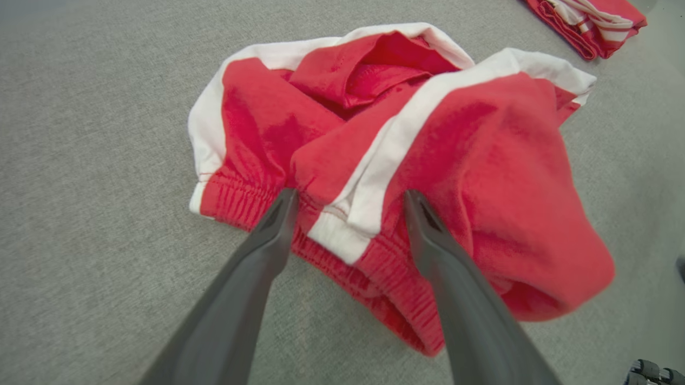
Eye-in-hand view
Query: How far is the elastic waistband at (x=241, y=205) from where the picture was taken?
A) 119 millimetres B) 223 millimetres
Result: A
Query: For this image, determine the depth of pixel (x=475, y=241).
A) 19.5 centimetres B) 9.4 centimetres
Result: B
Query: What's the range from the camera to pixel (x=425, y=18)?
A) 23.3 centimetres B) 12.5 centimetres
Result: A
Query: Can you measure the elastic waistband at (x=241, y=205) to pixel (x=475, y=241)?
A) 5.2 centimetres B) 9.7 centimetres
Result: B
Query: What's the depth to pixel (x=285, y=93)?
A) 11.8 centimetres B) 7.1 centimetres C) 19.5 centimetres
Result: A
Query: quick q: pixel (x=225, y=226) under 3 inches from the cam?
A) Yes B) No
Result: B
